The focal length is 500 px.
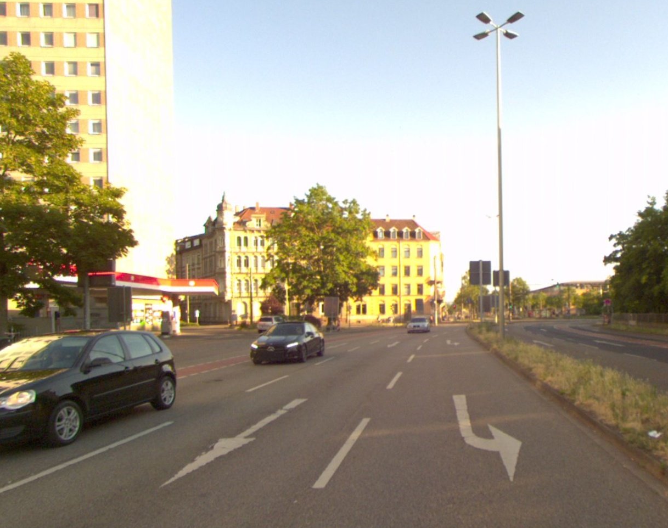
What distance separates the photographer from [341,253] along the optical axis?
56.0 m

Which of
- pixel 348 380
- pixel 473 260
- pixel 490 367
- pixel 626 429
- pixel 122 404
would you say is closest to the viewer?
pixel 626 429

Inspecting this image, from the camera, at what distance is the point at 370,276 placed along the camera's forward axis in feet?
184

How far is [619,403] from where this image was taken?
21.2 ft

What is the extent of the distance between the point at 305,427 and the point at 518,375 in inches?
251

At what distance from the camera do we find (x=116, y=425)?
883 centimetres

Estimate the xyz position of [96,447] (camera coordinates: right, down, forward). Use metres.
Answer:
(-3.11, 2.53, 7.32)

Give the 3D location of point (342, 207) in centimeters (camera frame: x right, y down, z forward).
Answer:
(167, -637, 6002)

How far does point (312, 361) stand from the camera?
62.0 ft

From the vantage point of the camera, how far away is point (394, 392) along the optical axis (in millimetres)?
10584

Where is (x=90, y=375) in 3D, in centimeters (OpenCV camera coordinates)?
(-322, 158, 754)

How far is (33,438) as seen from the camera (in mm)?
6528

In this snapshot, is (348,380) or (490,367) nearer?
(348,380)

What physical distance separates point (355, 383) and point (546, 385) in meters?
4.83

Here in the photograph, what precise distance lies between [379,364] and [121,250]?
433 inches

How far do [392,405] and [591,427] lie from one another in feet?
12.7

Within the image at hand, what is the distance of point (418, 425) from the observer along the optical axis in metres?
7.14

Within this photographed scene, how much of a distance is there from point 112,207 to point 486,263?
4094 centimetres

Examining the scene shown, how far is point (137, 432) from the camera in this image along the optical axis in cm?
811

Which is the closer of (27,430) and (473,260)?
(27,430)

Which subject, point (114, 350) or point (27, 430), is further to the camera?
point (114, 350)

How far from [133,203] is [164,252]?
758 centimetres

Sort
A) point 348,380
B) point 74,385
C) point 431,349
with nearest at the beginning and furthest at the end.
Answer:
point 74,385
point 348,380
point 431,349
